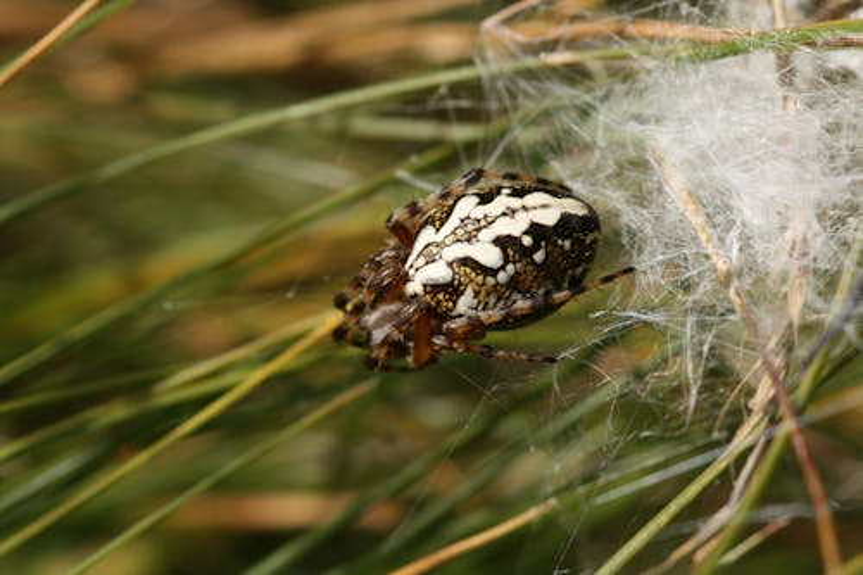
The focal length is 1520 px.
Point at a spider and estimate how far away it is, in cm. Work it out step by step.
Pixel: (472, 268)
Endpoints: (333, 337), (592, 209)
Size in pixels = √((592 − 333)² + (337 − 209)²) = 289 px
True size ≈ 1.3 cm
Distance from the camera = focal length × true size ÷ size in pixels = 1520 × 1.3 ÷ 289 = 6.8 cm
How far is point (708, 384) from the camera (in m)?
0.07
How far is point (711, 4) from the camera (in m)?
0.07
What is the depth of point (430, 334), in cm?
7.2
